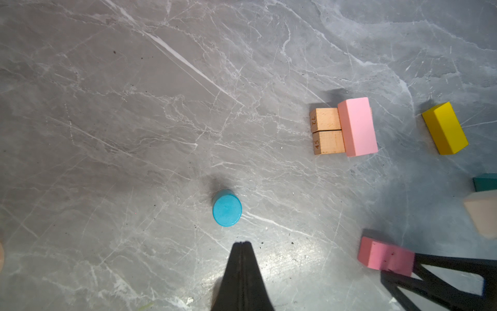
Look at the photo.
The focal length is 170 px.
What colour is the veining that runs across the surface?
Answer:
White or pale grey.
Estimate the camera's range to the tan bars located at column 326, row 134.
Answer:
20.4 centimeters
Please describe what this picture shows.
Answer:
The picture shows a grey, marble-patterned surface seen from above, with several coloured blocks and a round piece scattered on it and dark gripper parts visible at the edges.
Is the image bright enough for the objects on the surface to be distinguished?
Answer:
Yes, the lighting is adequate and the objects can be distinguished clearly.
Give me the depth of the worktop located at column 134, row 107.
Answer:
18.9 centimeters
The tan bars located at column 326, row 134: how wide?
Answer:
3.4 centimeters
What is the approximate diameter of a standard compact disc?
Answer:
A standard compact disc is approximately 12 centimetres in diameter.
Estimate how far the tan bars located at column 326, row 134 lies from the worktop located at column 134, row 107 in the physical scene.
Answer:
21.7 centimeters
